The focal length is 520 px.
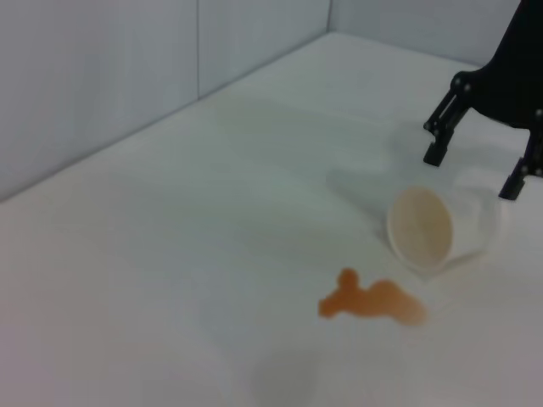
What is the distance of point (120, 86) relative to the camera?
54.1cm

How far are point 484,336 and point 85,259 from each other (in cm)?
31.4

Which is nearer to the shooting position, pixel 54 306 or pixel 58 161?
pixel 54 306

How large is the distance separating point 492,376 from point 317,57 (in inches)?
23.58

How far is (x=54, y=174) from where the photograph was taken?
51.0cm

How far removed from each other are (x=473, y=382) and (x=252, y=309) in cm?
16.1

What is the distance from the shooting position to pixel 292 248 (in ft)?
1.48

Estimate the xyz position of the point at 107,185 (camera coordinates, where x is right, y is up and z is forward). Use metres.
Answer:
(-0.153, 0.020, 0.502)

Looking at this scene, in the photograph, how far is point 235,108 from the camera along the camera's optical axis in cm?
66.4

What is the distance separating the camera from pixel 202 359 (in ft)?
1.15

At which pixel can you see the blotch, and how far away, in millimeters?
(371, 300), 409 millimeters

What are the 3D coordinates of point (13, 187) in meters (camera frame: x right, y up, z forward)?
(-0.230, 0.016, 0.477)

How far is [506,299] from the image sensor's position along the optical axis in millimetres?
423

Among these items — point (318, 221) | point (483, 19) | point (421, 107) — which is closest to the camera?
point (318, 221)

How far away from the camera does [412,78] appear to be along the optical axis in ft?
2.61

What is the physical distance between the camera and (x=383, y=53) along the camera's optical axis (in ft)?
2.86

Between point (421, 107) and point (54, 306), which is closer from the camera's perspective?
point (54, 306)

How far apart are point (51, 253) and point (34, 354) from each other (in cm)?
9.9
